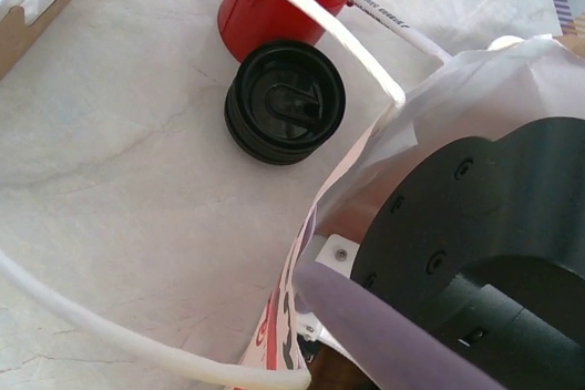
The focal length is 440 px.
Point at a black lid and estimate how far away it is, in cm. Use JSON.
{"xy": [285, 104], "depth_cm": 35.7}
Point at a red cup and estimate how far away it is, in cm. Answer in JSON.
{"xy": [255, 17], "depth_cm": 34.5}
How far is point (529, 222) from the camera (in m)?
0.080
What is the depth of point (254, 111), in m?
0.344
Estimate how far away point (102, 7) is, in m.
0.348
